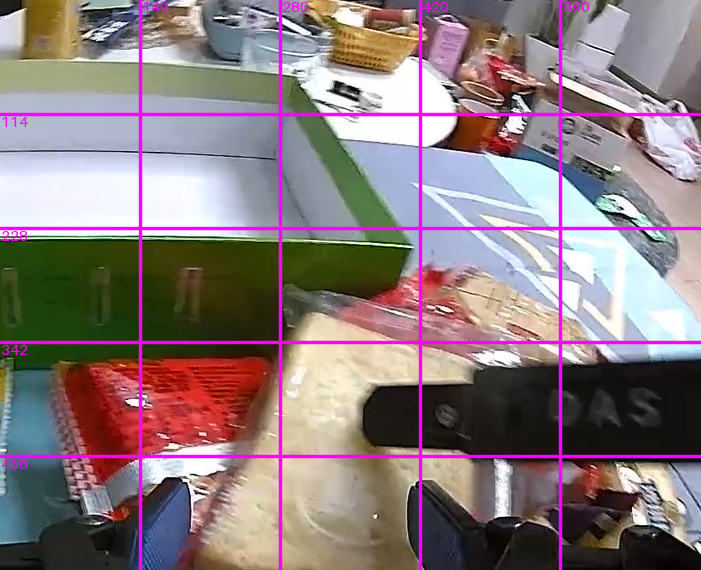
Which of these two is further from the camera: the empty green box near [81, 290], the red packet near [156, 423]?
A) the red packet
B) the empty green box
B) the empty green box
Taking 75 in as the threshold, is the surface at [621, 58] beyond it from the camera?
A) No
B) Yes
B) Yes
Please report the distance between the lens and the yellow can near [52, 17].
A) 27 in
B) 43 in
A) 27 in
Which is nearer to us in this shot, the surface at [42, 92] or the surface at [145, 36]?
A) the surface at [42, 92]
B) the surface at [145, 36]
A) the surface at [42, 92]
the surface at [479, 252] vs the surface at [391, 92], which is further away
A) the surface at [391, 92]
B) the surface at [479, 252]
A) the surface at [391, 92]
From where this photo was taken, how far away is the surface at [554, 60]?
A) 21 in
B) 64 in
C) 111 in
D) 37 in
C) 111 in
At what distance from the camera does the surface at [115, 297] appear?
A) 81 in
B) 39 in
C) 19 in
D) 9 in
D) 9 in
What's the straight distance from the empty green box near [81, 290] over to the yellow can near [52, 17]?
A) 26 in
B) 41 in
A) 26 in
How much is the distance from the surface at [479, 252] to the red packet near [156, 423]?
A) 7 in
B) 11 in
B) 11 in
